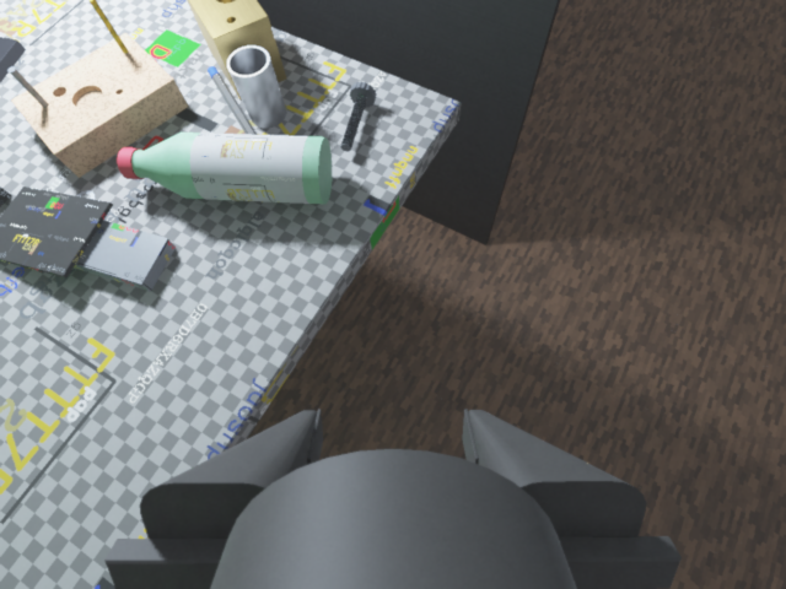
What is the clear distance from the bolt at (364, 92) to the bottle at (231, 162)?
0.6 in.
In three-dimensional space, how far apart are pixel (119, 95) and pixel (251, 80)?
6.0 in.
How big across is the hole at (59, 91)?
0.6 in.
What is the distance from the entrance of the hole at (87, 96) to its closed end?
0.3 in.
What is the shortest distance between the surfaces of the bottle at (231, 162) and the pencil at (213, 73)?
0.5 in.
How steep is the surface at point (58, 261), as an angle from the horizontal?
10°.
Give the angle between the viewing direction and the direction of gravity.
23°.
